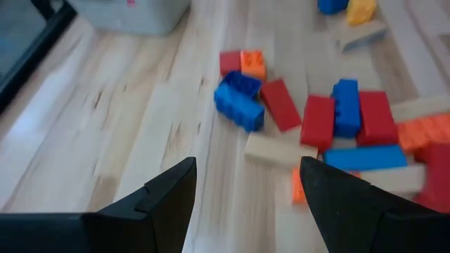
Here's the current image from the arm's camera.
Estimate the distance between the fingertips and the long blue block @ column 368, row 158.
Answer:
Roughly 17.9 centimetres
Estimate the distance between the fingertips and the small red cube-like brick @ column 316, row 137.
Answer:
Roughly 14.8 centimetres
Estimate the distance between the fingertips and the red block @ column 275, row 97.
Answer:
Roughly 18.6 centimetres
